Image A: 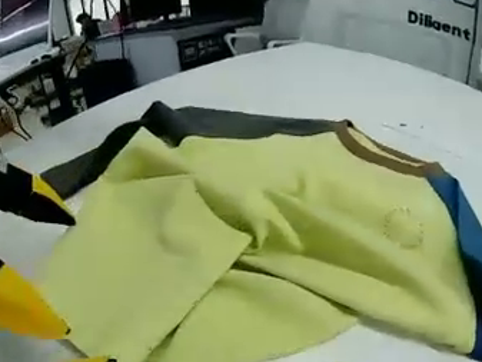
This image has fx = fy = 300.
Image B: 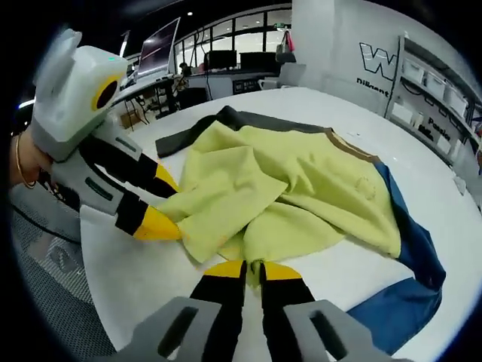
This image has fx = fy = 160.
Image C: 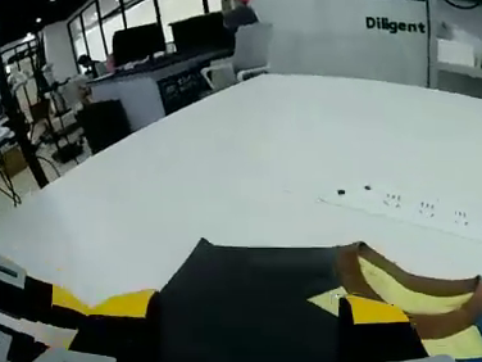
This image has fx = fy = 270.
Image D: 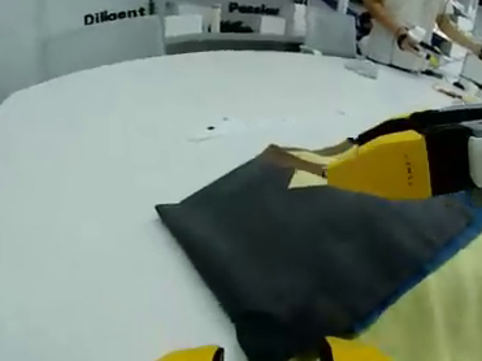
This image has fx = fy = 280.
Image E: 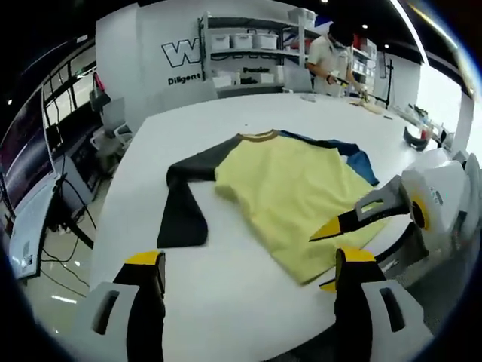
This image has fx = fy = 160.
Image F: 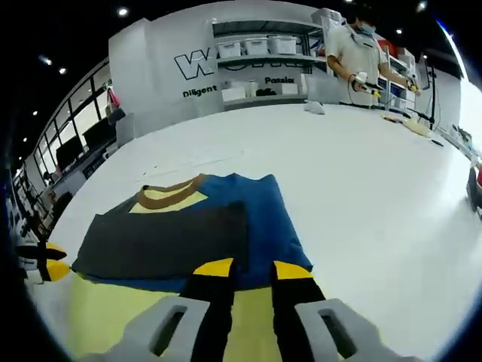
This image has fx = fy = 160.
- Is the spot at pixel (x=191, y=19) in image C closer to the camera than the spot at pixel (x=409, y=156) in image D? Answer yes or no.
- No
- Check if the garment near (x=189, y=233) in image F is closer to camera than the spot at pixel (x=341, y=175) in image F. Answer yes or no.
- Yes
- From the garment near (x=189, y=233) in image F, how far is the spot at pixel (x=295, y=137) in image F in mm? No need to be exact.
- 335 mm
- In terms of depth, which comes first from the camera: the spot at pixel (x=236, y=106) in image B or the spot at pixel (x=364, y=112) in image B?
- The spot at pixel (x=236, y=106) in image B
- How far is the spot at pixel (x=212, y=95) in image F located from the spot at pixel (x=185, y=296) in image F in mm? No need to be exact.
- 2550 mm
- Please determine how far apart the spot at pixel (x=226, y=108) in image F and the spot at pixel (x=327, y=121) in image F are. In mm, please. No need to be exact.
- 1678 mm
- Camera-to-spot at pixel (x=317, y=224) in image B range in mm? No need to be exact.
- 148 mm
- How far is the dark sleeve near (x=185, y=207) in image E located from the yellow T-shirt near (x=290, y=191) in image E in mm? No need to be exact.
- 196 mm
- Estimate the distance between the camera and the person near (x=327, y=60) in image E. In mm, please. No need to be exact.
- 974 mm
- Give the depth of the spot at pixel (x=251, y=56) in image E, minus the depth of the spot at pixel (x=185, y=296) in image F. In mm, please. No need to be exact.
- 2139 mm
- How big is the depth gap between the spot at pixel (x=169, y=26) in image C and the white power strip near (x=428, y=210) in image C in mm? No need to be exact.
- 3062 mm
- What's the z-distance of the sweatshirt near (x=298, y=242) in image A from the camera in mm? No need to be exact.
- 201 mm
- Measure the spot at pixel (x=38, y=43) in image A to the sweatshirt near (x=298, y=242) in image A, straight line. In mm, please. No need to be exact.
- 605 mm
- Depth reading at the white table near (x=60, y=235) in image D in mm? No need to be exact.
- 187 mm
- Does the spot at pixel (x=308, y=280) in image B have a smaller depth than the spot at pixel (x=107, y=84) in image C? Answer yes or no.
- Yes
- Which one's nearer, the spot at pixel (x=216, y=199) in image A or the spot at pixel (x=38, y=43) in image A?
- The spot at pixel (x=216, y=199) in image A
